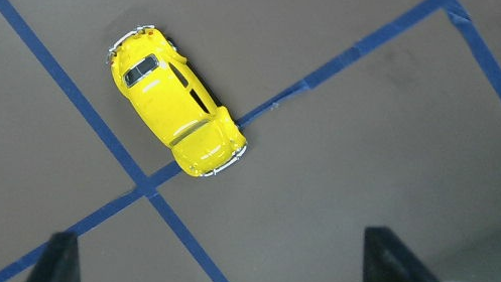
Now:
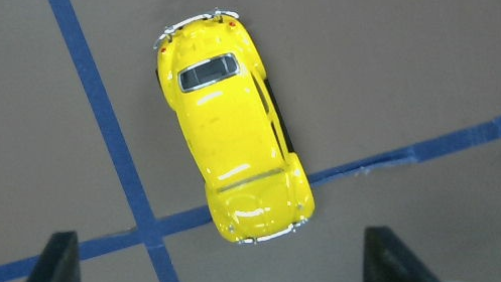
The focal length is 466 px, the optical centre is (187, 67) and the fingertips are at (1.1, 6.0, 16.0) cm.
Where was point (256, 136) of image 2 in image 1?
[181, 103]
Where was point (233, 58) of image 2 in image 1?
[154, 57]
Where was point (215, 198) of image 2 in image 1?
[174, 151]
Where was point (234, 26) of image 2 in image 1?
[152, 34]
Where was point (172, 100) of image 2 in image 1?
[126, 94]
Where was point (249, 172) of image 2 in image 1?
[187, 127]
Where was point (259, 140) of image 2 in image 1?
[184, 105]
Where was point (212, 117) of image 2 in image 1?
[148, 99]
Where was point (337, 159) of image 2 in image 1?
[256, 102]
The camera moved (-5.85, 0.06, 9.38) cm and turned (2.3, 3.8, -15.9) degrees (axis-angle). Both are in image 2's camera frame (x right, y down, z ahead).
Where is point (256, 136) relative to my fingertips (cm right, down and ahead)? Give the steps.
Match in image 1: (181, 103)
Lens distortion: small
With the camera's turn undone = (181, 103) rotated by (-2.3, -3.8, 15.9) degrees = (138, 114)
Disparity in x = 138 - 256 = -118 px
Pixels from centre = 138 - 187 = -49 px
Depth = (focal length * move right - pixels from centre * move ahead) / disparity = (466 * (-5.85) - (-49) * 9.38) / (-118) = (-2726.1 - (-459.62)) / (-118) = -2266.48 / (-118) = 19.2 cm
Right of the camera = (x - centre x) * depth / focal length = (256 - 187) * 19.2 / 466 = 2.8 cm
Down from the camera = (y - centre y) * depth / focal length = (136 - 67) * 19.2 / 466 = 2.8 cm
Offset = (right, down, depth) - fingertips = (2.8, 2.8, 19.2) - (1.1, 6.0, 16.0) = (1.7, -3.2, 3.2) cm
Would closing now pinch that exact spot? no
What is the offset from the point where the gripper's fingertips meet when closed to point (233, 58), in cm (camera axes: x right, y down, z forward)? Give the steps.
Match in image 1: (154, 57)
Lens distortion: small
With the camera's turn undone = (154, 57) rotated by (-2.3, -3.8, 15.9) degrees = (125, 62)
Disparity in x = 125 - 233 = -108 px
Pixels from centre = 125 - 187 = -62 px
Depth = (focal length * move right - pixels from centre * move ahead) / disparity = (466 * (-5.85) - (-62) * 9.38) / (-108) = (-2726.1 - (-581.56)) / (-108) = -2144.54 / (-108) = 19.9 cm
Right of the camera = (x - centre x) * depth / focal length = (233 - 187) * 19.9 / 466 = 2.0 cm
Down from the camera = (y - centre y) * depth / focal length = (58 - 67) * 19.9 / 466 = -0.4 cm
Offset = (right, down, depth) - fingertips = (2.0, -0.4, 19.9) - (1.1, 6.0, 16.0) = (0.9, -6.4, 3.9) cm
Would closing now pinch that exact spot? no
